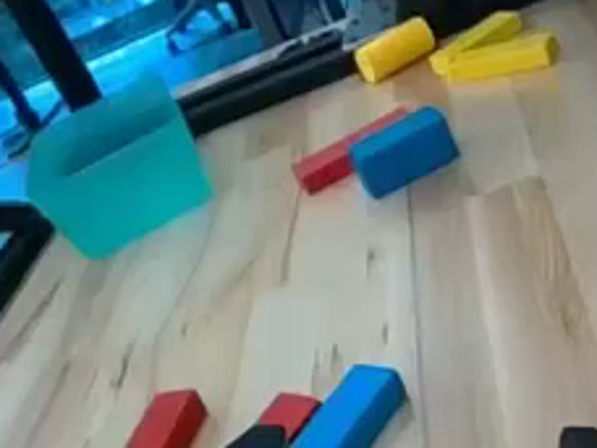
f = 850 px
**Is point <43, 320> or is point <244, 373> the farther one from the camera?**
point <43, 320>

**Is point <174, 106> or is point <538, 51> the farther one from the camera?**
point <174, 106>

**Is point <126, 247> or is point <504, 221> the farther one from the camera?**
point <126, 247>

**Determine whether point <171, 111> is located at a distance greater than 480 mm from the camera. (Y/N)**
Y

